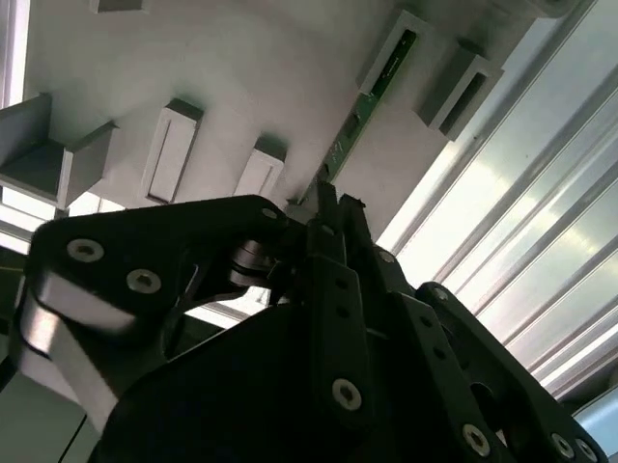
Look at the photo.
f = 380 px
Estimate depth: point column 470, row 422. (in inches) 2.7 inches.
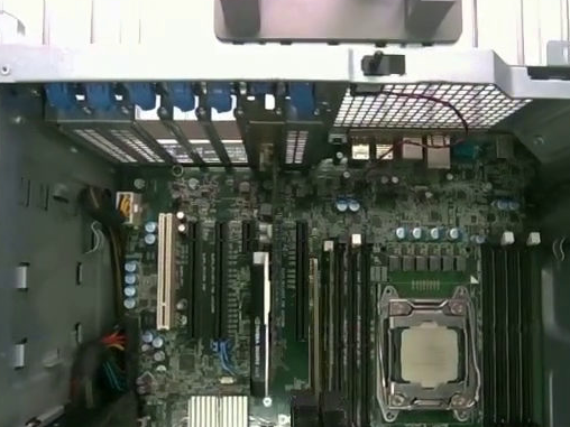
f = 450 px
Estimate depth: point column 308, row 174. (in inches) 13.7 inches.
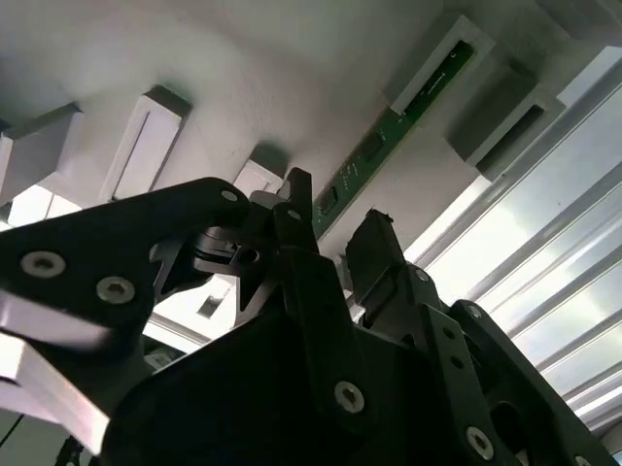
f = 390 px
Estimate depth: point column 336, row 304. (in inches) 3.4 inches.
